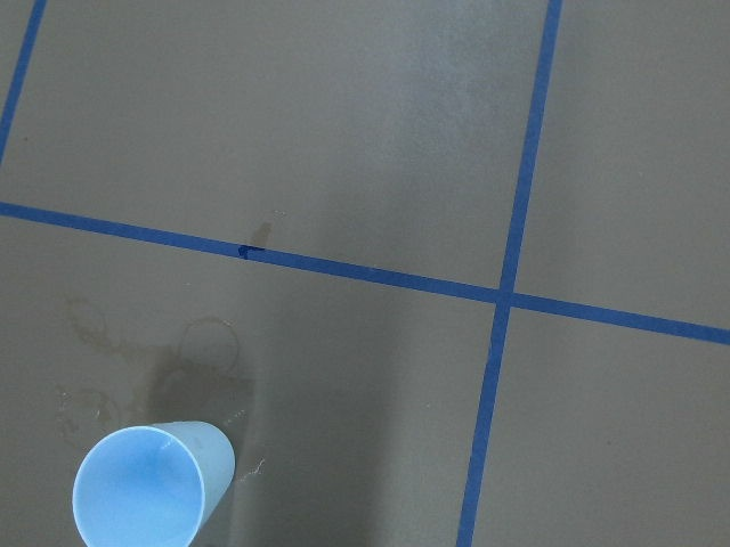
The z-distance from the camera to the spot at pixel [631, 367] is three hundred fifty-four millimetres.
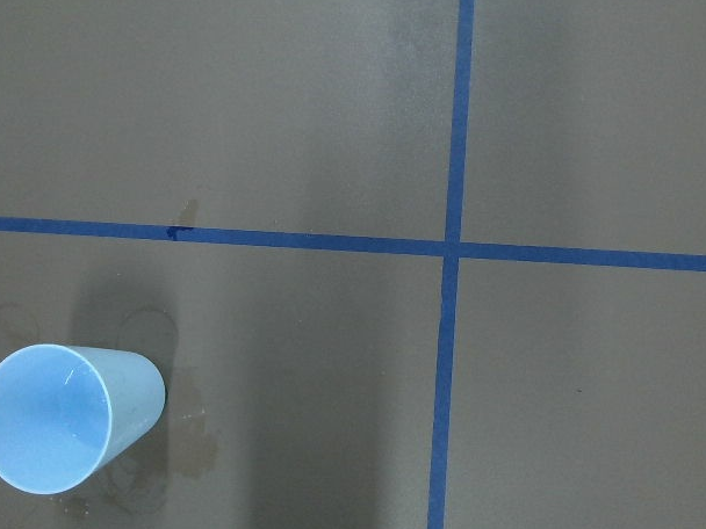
The z-distance from the camera to the spot at pixel [658, 470] is three hundred twenty-two millimetres.
